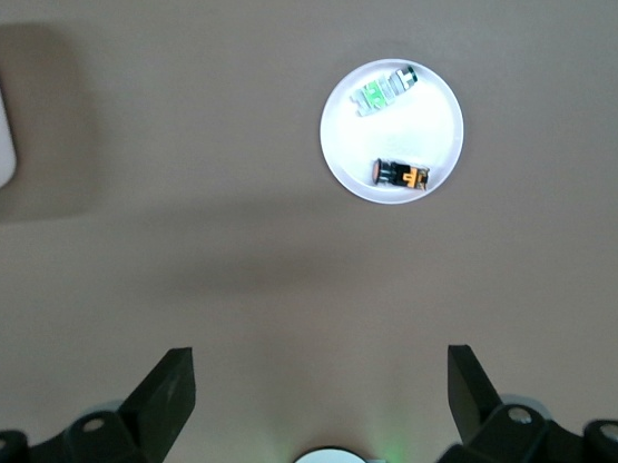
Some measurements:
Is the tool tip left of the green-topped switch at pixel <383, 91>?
yes

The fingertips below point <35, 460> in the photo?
no

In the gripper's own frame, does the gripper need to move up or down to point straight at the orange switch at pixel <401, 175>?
up

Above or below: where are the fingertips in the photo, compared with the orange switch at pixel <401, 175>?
below

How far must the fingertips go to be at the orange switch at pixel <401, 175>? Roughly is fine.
41 cm

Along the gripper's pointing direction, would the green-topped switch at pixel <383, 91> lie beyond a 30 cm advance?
yes

